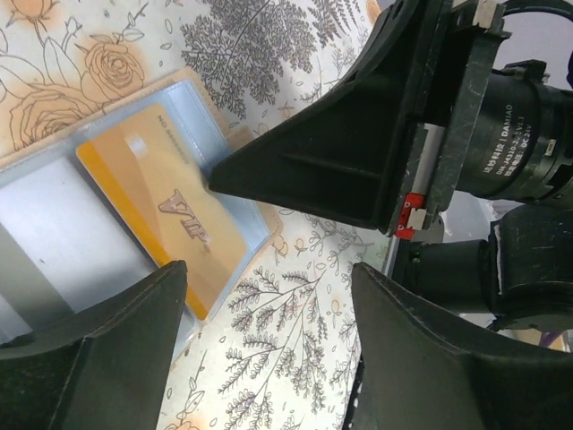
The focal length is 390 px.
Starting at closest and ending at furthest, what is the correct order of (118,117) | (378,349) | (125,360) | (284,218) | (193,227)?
(125,360), (378,349), (118,117), (193,227), (284,218)

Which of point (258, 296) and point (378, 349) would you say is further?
point (258, 296)

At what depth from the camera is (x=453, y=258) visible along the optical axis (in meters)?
0.321

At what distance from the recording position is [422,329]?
0.082m

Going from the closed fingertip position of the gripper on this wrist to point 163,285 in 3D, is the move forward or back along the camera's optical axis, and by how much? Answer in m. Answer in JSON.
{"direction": "back", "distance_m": 0.035}

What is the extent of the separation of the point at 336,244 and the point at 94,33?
19.6cm

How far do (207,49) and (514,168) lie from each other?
6.59 inches

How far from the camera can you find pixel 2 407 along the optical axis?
5.0 cm

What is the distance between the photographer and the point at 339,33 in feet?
1.121

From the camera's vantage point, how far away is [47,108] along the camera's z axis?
0.144m

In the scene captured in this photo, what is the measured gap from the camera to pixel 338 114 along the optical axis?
17.0 cm

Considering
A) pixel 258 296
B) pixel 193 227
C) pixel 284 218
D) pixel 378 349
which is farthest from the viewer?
pixel 284 218

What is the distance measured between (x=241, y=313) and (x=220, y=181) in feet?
0.235

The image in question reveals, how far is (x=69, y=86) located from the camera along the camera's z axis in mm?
152

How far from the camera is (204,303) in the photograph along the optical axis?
0.563 feet

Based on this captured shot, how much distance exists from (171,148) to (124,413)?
0.114 m

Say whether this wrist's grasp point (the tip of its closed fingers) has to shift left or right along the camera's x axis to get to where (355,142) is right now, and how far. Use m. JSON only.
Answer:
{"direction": "right", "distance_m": 0.037}

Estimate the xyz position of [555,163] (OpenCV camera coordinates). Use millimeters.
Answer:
(118, -23, 172)

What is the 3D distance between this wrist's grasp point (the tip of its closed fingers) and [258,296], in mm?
70

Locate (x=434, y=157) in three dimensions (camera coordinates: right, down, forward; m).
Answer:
(0.061, -0.024, 0.159)

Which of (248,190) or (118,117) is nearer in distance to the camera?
(118,117)

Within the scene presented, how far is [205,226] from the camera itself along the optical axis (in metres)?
0.180

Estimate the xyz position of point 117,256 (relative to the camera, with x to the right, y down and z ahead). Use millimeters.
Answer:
(-65, 16, 146)

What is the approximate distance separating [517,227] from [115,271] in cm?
27.4

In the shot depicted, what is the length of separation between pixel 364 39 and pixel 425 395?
0.371m

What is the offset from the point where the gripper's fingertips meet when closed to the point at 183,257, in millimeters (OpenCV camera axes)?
(-39, -2, 18)

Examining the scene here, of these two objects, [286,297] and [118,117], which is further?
[286,297]
